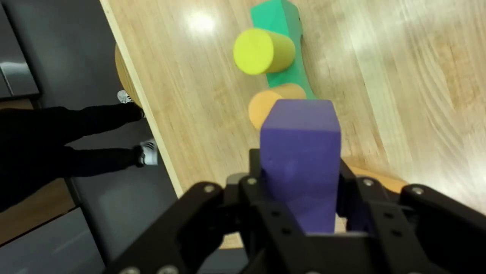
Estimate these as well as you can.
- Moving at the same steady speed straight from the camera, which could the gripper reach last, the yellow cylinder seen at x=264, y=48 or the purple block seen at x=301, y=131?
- the yellow cylinder
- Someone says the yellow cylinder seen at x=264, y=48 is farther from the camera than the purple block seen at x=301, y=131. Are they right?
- yes
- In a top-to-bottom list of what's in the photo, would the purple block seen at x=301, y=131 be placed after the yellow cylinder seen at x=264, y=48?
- yes
